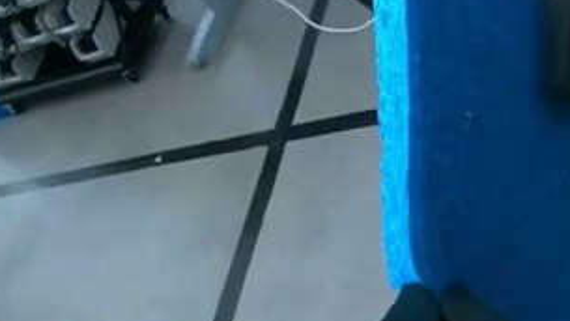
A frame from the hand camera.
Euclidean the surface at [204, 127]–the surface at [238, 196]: 0.46 m
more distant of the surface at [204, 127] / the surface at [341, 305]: The surface at [204, 127]
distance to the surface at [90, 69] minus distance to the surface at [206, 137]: 0.56 m
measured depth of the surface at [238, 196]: 2.04 m
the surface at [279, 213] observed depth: 1.88 m
